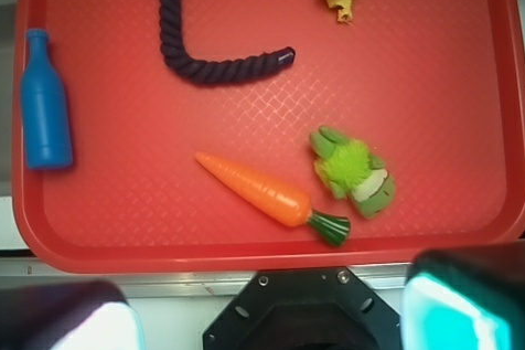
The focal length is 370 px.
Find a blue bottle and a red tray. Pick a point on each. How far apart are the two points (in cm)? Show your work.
Blue bottle: pixel (44, 104), depth: about 26.5 cm
Red tray: pixel (437, 236), depth: about 28.8 cm
Offset in the image plane: about 32.0 cm
Depth offset = 28.8 - 26.5 = 2.3 cm
Distance = sqrt(offset in the image plane^2 + depth offset^2) = sqrt(32.0^2 + 2.3^2) = 32.1 cm
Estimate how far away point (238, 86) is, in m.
0.30
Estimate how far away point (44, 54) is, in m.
0.27
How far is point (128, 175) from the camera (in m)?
0.29
